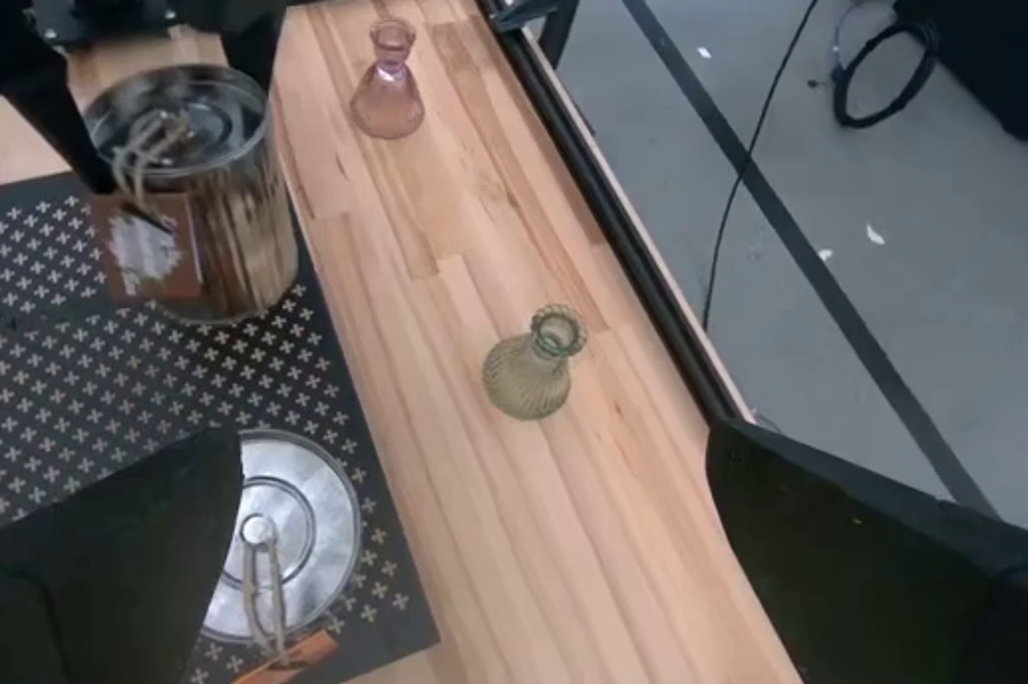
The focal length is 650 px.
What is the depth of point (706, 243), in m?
1.646
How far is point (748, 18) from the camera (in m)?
2.033
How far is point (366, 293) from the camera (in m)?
0.531
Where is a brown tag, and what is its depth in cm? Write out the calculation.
Pixel: (150, 261)
Edge pixels: (99, 250), (194, 241)
Size in pixels = sqrt((194 - 99)^2 + (250 - 241)^2) = 95 px
True size: about 3.7 cm
Depth = focal length * true size / size in pixels = 650 * 3.7 / 95 = 25.3 cm
